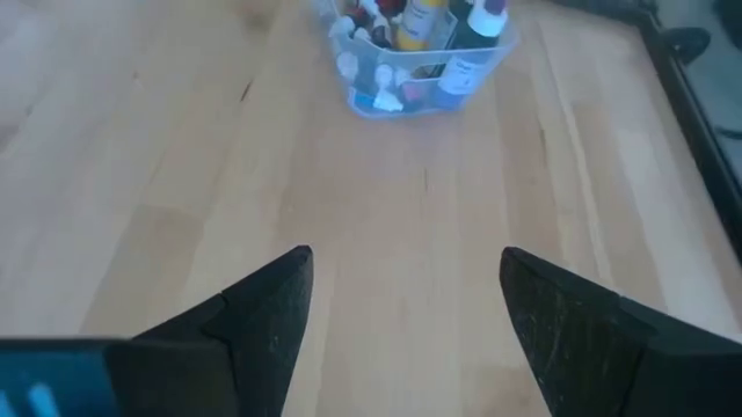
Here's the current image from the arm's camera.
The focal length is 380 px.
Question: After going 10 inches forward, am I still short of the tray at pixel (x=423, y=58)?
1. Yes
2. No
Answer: 2

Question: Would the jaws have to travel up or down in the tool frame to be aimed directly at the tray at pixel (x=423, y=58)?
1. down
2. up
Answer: 2

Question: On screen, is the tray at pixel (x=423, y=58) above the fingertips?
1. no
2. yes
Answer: 2

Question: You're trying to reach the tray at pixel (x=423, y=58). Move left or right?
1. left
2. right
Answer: 2

